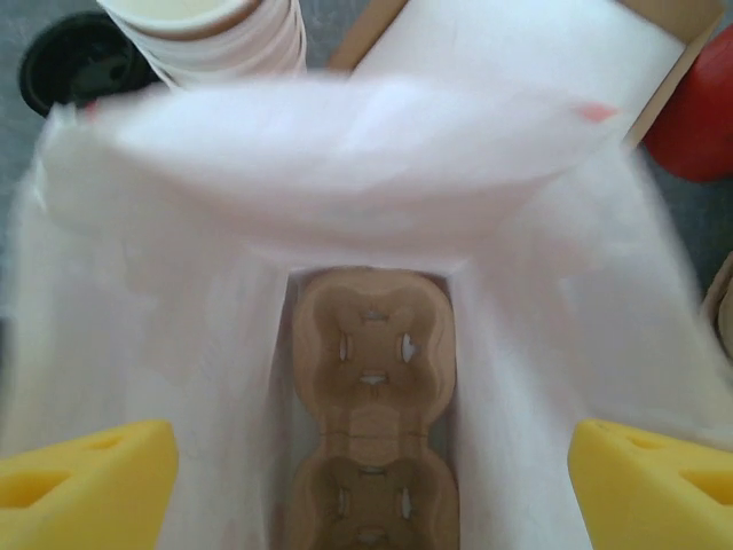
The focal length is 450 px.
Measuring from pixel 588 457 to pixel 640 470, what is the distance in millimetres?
17

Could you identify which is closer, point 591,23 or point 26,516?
point 26,516

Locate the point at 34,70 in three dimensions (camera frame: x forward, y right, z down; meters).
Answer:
(0.320, -0.242, -0.145)

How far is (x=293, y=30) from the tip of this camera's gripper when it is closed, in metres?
0.215

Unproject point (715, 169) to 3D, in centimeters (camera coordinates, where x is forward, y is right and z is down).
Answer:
(32.7, 25.4, -7.5)

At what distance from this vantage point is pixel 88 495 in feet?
0.218

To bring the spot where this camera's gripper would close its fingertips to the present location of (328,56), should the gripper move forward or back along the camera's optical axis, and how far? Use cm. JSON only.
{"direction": "forward", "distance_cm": 28.1}

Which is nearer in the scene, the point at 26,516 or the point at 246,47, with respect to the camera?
the point at 26,516

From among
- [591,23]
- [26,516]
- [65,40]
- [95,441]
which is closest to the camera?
[26,516]

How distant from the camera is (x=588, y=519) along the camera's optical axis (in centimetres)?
8.7

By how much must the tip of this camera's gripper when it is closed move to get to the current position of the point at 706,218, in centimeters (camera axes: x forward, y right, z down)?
(25.4, 26.2, -7.7)

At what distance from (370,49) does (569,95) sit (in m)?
0.160

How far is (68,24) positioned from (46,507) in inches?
15.08

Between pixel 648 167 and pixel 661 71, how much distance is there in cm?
7.4

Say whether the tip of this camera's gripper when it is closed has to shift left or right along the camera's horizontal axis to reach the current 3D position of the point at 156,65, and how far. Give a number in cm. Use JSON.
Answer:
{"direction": "left", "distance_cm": 10.9}

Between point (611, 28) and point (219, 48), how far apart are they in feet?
1.034

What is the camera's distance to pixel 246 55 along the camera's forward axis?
21.2 centimetres

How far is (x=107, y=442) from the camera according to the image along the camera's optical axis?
8.0cm

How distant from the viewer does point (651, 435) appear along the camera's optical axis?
81 millimetres

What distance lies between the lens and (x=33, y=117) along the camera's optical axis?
0.371m

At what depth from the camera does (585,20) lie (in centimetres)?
35.4

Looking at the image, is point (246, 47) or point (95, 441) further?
point (246, 47)

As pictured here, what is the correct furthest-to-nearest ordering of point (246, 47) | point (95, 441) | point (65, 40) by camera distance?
point (65, 40), point (246, 47), point (95, 441)

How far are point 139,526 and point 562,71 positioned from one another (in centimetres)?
38.7

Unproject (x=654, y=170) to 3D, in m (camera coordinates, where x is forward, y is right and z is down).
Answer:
(0.354, 0.226, -0.081)

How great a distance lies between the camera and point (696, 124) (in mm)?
305

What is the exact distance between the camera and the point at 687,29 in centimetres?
34.0
